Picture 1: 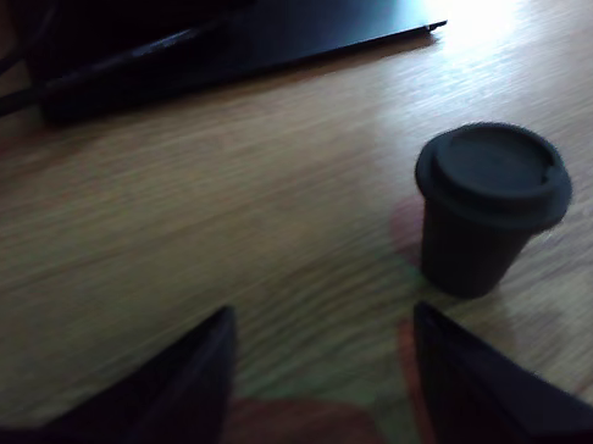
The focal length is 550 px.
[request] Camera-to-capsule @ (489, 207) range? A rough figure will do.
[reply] approximately 12 cm
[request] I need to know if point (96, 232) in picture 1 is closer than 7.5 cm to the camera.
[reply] no
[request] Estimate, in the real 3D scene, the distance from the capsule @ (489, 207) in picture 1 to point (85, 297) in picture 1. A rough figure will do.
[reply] approximately 10 cm
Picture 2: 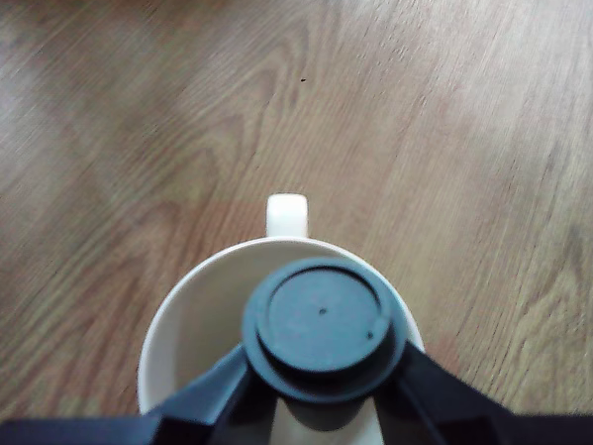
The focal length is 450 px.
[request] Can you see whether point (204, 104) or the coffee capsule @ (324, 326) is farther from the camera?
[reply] point (204, 104)
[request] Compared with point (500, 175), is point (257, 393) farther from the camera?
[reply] no
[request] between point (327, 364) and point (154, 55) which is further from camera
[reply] point (154, 55)
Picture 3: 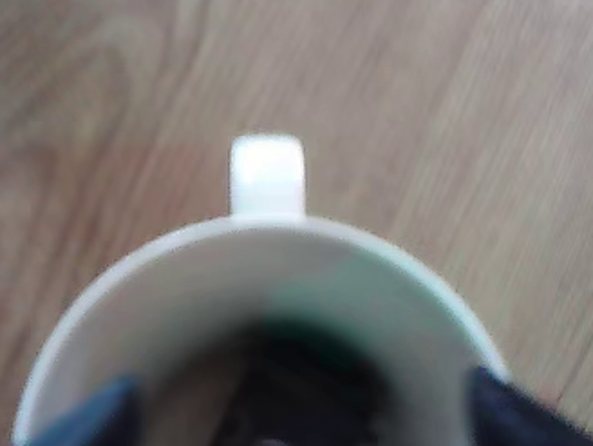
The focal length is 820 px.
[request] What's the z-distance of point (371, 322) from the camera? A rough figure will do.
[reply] approximately 17 cm
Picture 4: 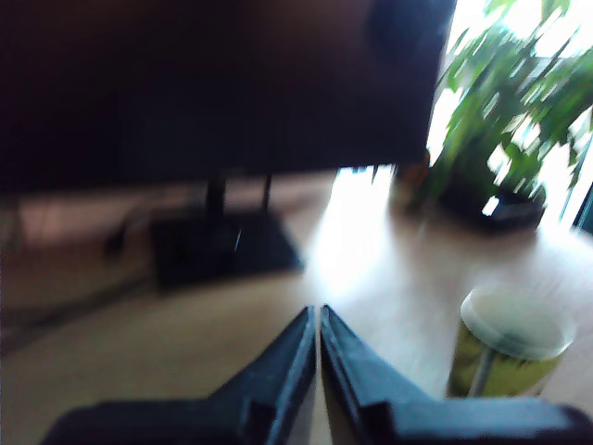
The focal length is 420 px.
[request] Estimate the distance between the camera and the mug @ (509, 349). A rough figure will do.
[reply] approximately 32 cm
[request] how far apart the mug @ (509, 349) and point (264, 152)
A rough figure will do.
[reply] approximately 31 cm
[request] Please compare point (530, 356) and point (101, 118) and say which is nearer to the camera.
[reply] point (530, 356)
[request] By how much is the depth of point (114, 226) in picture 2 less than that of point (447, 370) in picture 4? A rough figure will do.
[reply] 16 cm
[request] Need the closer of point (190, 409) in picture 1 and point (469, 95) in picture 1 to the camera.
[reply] point (190, 409) in picture 1
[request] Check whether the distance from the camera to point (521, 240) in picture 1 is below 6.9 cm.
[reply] no
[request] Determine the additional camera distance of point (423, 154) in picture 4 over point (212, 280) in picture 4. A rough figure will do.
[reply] approximately 12 cm
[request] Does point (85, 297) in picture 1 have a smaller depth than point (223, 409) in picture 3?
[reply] yes
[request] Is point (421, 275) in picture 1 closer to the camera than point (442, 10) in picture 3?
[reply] yes
